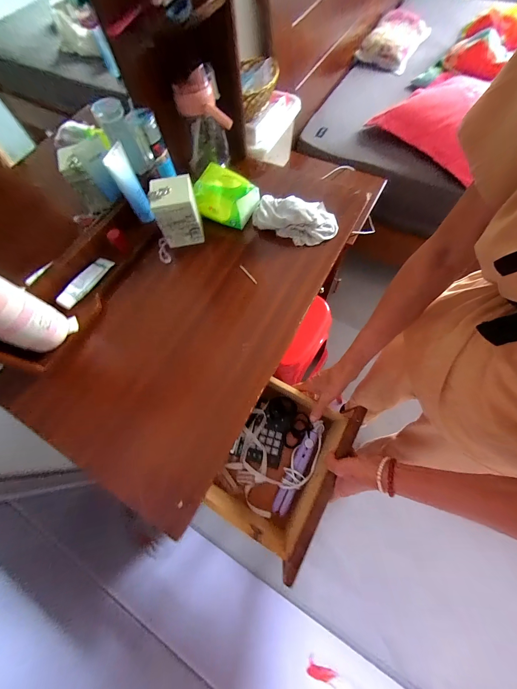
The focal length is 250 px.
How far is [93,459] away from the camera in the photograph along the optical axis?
40.8 cm

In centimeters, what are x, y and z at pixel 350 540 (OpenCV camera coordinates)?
(43.3, 92.7, 119.2)

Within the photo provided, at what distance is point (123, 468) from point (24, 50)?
2.07 metres

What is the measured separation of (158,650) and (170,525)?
0.35 metres

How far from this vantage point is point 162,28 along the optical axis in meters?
0.42

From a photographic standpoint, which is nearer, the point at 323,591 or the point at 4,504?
the point at 4,504

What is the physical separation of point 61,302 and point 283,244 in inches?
18.82

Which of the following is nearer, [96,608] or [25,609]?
[25,609]

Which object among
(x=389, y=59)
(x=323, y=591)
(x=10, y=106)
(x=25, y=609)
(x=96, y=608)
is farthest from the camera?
(x=10, y=106)

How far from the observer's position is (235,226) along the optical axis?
1.981 feet

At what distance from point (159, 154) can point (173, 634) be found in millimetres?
1014

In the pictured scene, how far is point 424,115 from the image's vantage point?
35.67 inches

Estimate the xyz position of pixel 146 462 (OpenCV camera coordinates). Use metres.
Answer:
(-0.184, 0.194, 0.415)

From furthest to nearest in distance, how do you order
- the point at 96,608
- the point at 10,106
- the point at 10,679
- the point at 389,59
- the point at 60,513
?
the point at 10,106
the point at 389,59
the point at 60,513
the point at 96,608
the point at 10,679

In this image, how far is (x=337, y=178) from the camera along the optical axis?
2.936 feet

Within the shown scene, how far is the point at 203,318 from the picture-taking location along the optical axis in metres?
0.52

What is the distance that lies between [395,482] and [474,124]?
0.39 metres

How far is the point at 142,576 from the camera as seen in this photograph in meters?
0.62

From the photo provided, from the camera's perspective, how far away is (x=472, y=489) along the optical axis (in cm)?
28.7

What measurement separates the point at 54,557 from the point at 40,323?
1.693 ft

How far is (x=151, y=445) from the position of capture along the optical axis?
0.43m

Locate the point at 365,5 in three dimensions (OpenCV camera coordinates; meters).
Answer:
(0.541, -1.715, 1.274)

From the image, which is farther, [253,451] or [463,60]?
[463,60]
